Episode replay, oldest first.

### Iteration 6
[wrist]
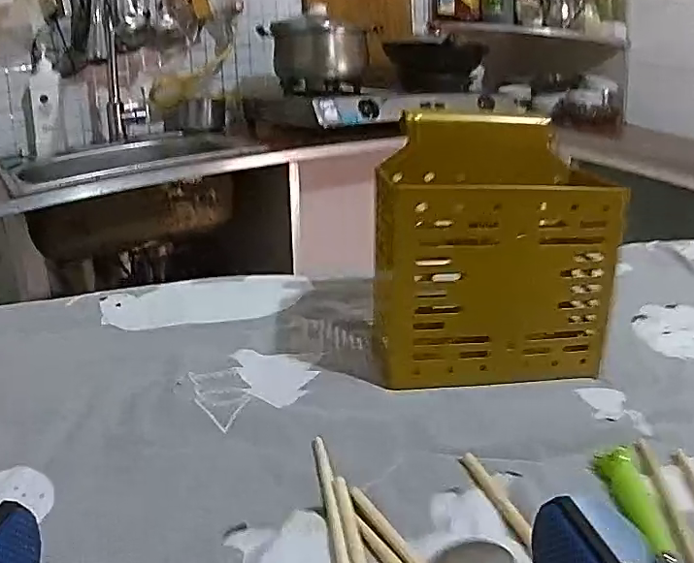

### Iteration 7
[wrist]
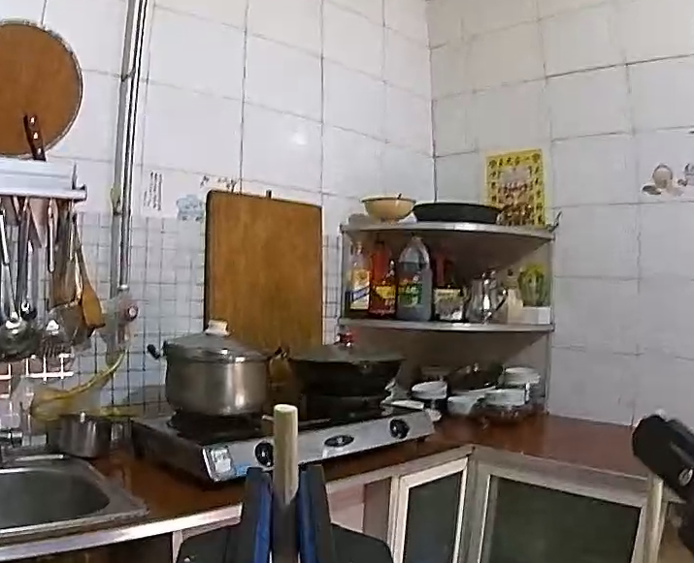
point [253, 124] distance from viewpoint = 180.5 cm.
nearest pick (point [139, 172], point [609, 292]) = Point [139, 172].
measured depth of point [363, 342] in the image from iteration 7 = 206.3 cm.
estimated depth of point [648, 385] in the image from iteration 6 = 36.9 cm.
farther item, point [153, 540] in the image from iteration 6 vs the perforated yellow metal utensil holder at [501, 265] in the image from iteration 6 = The perforated yellow metal utensil holder at [501, 265] in the image from iteration 6.
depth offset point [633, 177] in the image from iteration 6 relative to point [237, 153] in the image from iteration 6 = 35.0 cm.
